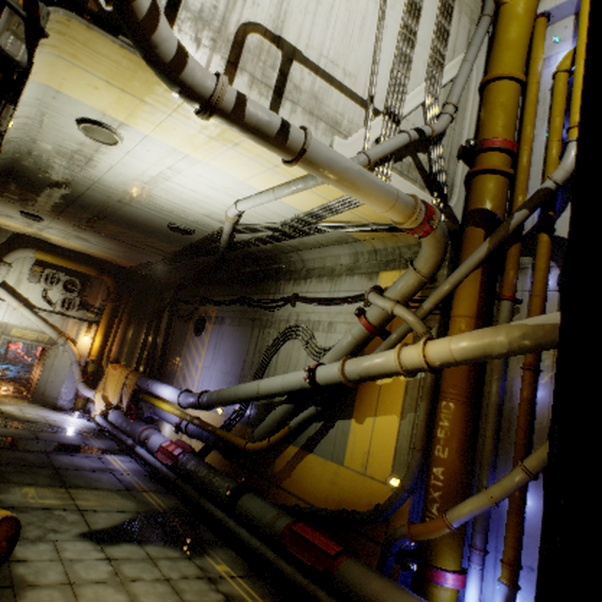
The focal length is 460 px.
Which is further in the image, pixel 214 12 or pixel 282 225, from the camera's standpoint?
pixel 282 225

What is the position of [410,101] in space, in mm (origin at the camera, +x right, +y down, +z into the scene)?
(2109, -3885, 8806)

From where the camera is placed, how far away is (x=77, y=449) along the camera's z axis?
14.4 meters

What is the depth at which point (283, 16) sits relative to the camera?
7.12 meters

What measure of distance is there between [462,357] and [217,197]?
6.33m

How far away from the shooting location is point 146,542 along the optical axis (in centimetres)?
886

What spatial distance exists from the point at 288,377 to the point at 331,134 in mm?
5602

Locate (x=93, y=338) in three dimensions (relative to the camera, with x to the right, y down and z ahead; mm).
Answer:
(-9998, 1720, 21880)

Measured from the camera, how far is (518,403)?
795 centimetres

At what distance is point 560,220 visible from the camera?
857 cm

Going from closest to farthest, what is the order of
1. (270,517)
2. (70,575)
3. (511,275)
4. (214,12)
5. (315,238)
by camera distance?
(214,12) < (70,575) < (511,275) < (270,517) < (315,238)

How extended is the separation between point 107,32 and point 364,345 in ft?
24.6

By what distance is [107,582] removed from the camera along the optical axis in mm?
7063

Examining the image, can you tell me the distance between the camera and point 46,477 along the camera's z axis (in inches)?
437

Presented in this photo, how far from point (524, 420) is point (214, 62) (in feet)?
24.1

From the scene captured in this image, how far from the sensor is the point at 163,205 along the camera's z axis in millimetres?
11975

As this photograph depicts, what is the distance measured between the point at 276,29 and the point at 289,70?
638mm

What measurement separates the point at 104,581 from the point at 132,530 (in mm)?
2207

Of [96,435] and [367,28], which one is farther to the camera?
[96,435]

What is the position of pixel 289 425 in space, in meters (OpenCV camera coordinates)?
(-0.30, 2.86, 11.05)

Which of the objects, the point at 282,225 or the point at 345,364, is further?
the point at 282,225

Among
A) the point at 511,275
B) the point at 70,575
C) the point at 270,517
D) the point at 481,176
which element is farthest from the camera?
the point at 270,517

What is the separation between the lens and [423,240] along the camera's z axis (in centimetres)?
880
